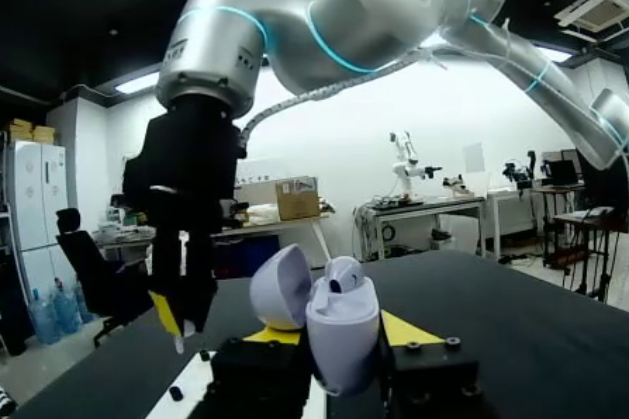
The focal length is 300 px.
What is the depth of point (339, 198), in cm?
310.9
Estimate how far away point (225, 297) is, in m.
0.53
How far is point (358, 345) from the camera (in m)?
0.09
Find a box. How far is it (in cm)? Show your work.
Location: (297, 193)
Endpoints: (294, 177), (300, 218)
Size in pixels = sqrt((300 - 294)**2 + (218 - 177)**2) = 41 px
True size ~ 34.3 cm
Distance = focal length * true size / size in pixels = 300 * 34.3 / 41 = 251.0 cm
